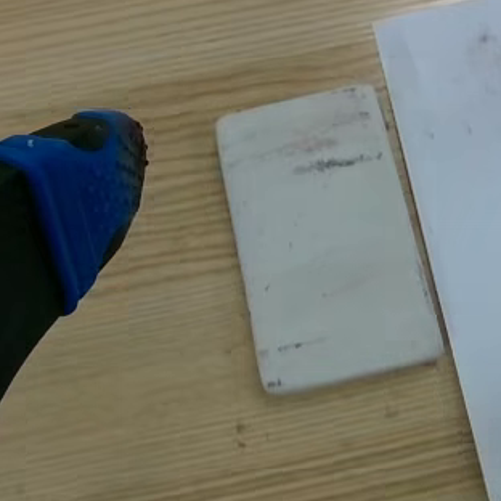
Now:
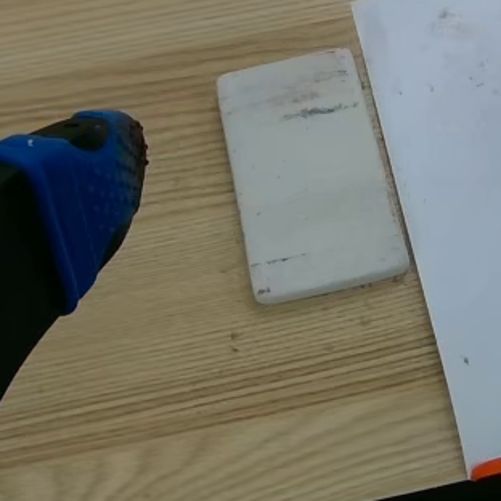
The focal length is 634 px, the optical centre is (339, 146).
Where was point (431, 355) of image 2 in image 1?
[467, 454]
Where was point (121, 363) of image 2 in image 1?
[112, 458]
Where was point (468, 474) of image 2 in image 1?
out of view
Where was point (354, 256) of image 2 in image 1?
[379, 341]
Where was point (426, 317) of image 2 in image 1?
[462, 409]
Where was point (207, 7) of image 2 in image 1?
[204, 27]
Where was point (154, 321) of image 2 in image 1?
[149, 410]
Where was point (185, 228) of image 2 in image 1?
[182, 299]
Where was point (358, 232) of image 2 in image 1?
[384, 312]
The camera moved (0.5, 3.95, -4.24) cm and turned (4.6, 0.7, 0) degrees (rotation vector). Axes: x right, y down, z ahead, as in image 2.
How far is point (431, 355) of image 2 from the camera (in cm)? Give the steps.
Same point in image 1: (467, 454)
Lens distortion: small
Without the rotation = (467, 454) rotated by (-4.6, -0.7, 0) degrees = (464, 519)
Disparity in y = 519 - 355 = 164 px
Pixels from centre = 519 - 146 = 373 px
Depth = (focal length * move down - pixels from centre * move ahead) / disparity = (634 * 3.95 - 373 * (-4.24)) / 164 = (2504.3 - (-1581.52)) / 164 = 4085.82 / 164 = 24.9 cm
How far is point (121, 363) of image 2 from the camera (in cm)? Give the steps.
Same point in image 1: (112, 458)
Lens distortion: too large to triangulate
Estimated depth: about 25.0 cm
